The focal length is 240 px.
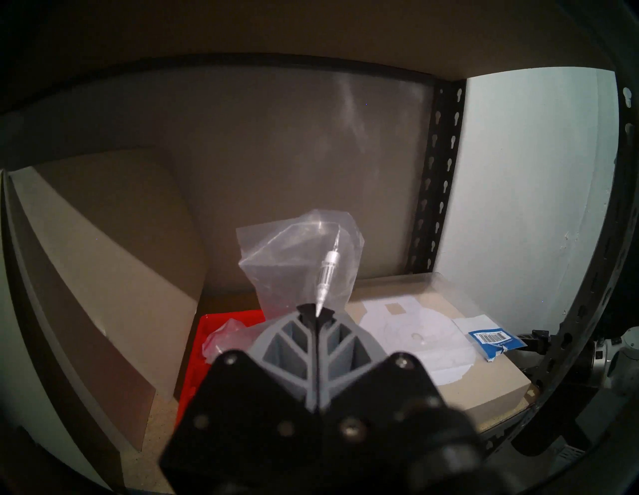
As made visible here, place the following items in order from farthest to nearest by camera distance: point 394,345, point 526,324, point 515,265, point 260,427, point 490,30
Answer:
point 526,324 → point 515,265 → point 394,345 → point 490,30 → point 260,427

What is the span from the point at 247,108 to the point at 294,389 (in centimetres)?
36.2

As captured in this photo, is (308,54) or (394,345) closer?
(394,345)

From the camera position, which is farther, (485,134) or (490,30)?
(485,134)

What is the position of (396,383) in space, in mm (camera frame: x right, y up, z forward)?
(23, -40, 67)

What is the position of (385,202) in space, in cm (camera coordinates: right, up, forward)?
(12.3, 8.0, 43.7)

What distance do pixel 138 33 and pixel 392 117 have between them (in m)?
0.357

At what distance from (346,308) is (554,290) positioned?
0.847 metres

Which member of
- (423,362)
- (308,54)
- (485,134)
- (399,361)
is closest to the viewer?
(399,361)

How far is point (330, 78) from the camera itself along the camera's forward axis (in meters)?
0.331

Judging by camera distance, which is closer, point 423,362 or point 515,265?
point 423,362

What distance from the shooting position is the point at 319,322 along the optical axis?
110mm

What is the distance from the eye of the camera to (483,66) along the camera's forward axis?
257mm

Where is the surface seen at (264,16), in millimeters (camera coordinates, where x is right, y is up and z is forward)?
(-48, 207, 184)

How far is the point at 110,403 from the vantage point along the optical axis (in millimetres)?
154

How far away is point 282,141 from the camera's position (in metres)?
0.358

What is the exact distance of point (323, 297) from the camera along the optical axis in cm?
12.8

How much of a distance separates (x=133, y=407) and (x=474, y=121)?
643 millimetres

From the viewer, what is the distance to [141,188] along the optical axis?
22.4 centimetres

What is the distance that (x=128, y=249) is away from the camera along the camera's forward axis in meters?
0.174

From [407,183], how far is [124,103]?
1.524 feet

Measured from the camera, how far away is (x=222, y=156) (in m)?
0.346

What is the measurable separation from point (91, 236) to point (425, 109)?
0.464 m
